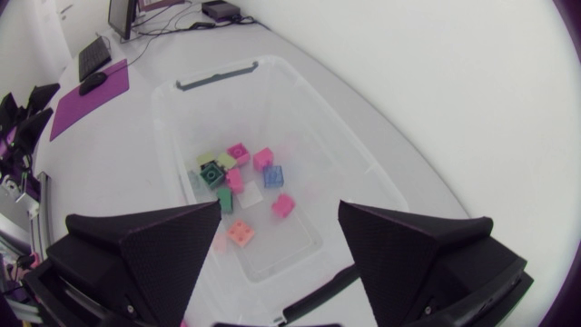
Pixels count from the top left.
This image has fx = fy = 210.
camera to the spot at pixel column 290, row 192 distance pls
34.6 centimeters
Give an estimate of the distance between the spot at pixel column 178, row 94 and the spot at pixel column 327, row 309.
38.1 centimeters
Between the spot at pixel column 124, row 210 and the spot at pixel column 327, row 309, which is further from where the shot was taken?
The spot at pixel column 124, row 210
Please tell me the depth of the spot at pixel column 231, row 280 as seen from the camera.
25.9 centimeters
